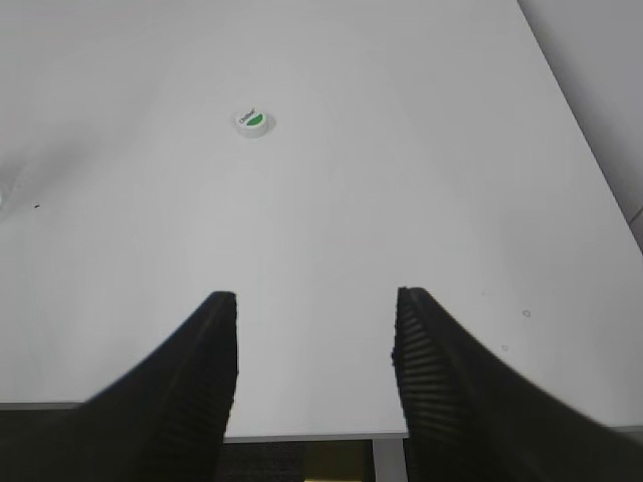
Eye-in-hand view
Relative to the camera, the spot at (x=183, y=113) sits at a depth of 48.2 centimetres.
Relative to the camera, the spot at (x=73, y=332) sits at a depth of 34.8 centimetres.
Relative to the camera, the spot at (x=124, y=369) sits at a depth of 33.5 centimetres.
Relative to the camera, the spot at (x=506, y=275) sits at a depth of 39.7 centimetres.
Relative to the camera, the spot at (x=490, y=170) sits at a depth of 46.3 centimetres.
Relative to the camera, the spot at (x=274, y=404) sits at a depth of 32.7 centimetres.
